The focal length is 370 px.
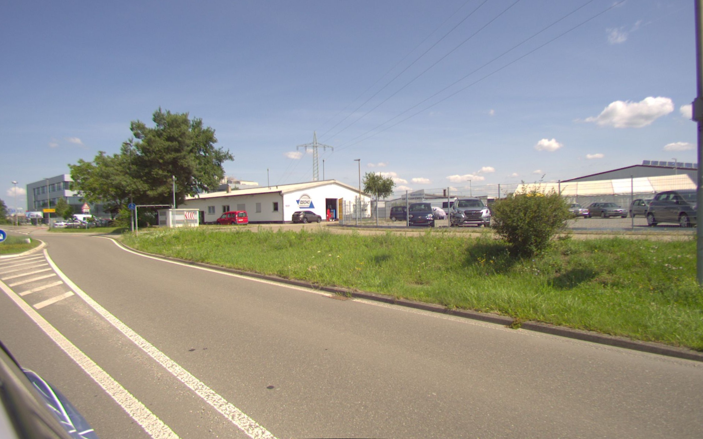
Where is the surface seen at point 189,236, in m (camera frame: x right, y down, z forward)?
(-7.16, 0.81, 16.69)

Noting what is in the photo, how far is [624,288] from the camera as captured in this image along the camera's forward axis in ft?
18.9

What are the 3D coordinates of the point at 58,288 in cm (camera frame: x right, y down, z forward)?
(-652, 155, 827)

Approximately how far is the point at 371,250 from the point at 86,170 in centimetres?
5535

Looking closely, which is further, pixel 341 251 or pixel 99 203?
pixel 99 203

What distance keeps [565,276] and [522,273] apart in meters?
0.68

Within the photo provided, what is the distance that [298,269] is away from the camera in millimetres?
8580

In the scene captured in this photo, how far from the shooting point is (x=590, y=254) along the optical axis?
6970mm

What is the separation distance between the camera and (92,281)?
914 centimetres

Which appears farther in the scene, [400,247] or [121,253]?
[121,253]

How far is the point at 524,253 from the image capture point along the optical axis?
7365 mm

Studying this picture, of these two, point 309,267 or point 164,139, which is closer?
point 309,267

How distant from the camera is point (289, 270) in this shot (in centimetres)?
874

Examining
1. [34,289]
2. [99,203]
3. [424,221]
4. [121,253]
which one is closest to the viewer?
[34,289]

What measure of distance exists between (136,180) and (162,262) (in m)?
24.2

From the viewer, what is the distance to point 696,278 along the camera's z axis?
570 centimetres

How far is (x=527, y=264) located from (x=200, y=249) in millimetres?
11159

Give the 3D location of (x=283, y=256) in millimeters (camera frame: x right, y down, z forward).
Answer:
(-1772, 1057, 10309)

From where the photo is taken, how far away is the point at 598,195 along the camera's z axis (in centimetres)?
3507

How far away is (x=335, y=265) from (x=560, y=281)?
14.7 ft

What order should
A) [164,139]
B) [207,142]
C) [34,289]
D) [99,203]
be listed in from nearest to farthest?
[34,289] < [164,139] < [207,142] < [99,203]

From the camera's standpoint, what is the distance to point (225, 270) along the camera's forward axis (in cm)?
1028

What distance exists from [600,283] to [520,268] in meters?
1.37
